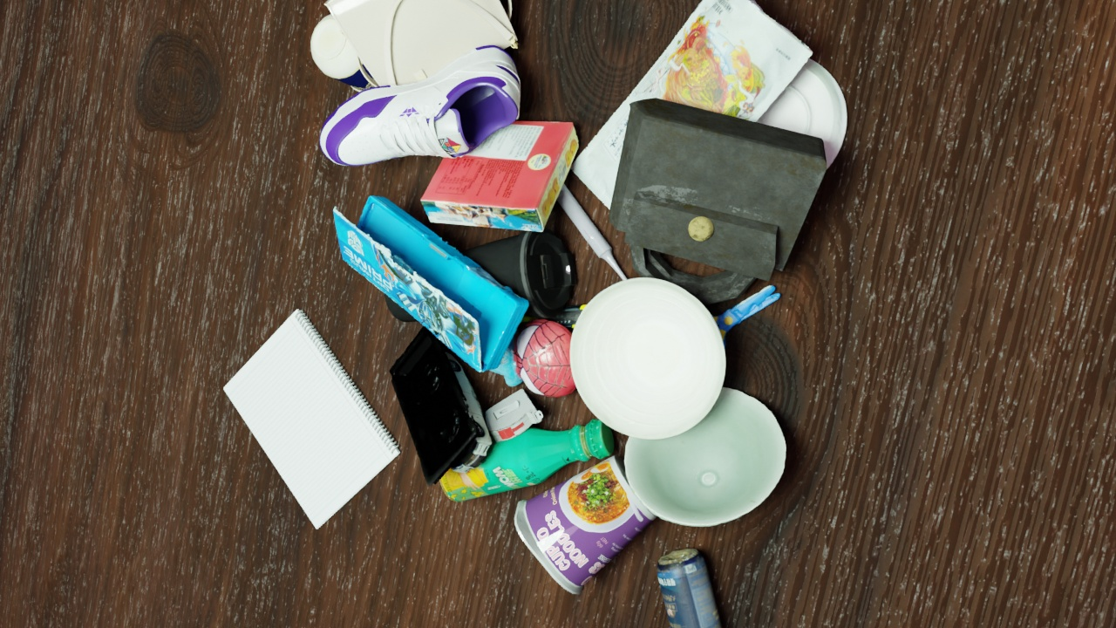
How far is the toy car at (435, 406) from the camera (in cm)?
95.2
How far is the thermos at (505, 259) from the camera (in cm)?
95.2
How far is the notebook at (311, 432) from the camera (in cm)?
108.7
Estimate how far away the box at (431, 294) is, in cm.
88.2
